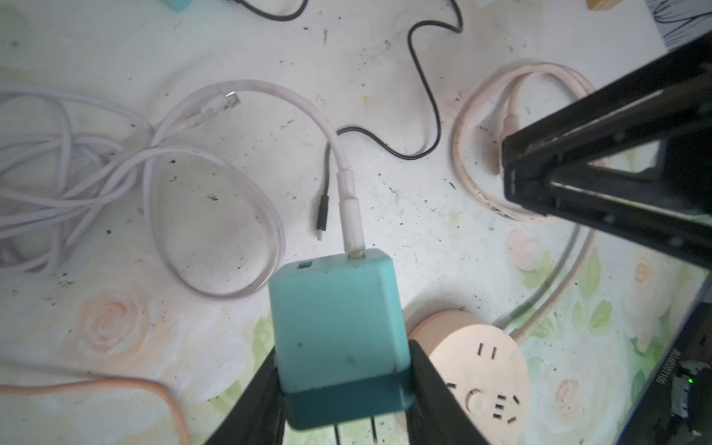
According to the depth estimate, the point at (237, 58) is 6.6 inches from the camera.
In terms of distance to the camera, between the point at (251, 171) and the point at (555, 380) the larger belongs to the point at (555, 380).
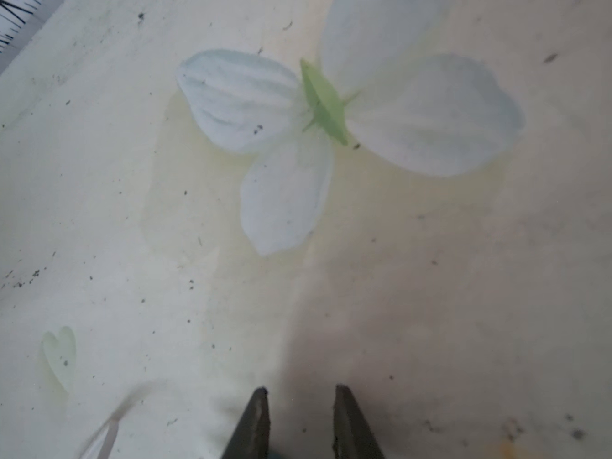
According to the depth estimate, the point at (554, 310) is 2.9 inches from the camera.
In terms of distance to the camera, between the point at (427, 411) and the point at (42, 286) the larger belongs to the point at (42, 286).
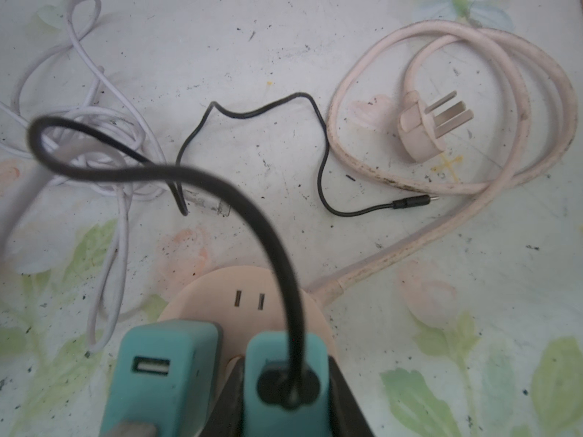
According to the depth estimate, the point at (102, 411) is 5.4 inches from the camera.
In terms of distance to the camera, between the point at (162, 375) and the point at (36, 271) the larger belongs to the point at (36, 271).
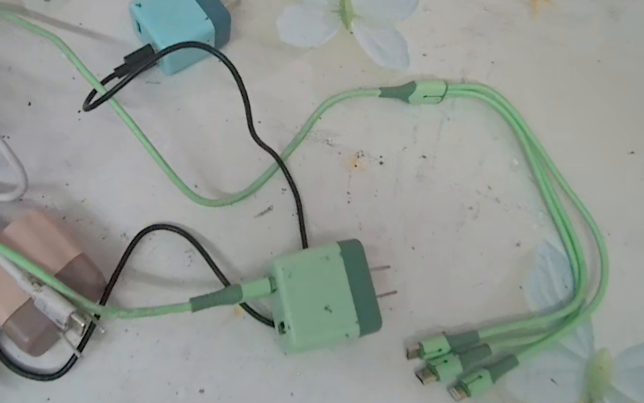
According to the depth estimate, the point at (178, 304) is 9.3 inches from the camera.
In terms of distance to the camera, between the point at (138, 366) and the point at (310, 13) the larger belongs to the point at (310, 13).
